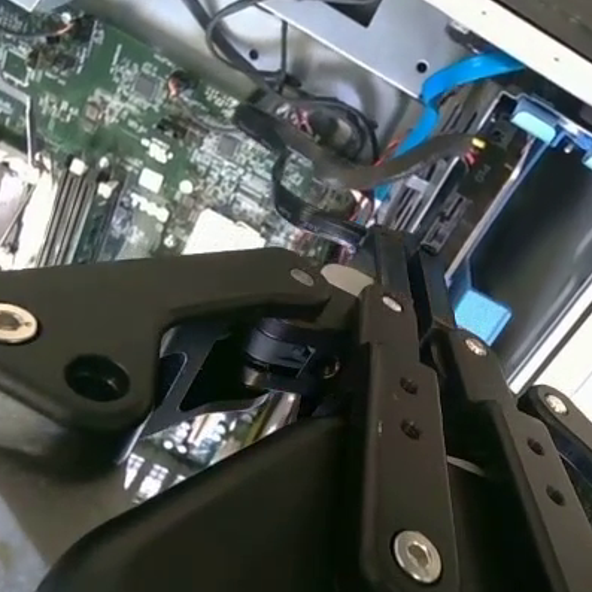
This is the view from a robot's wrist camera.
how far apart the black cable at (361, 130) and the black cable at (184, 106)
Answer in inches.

4.3 inches

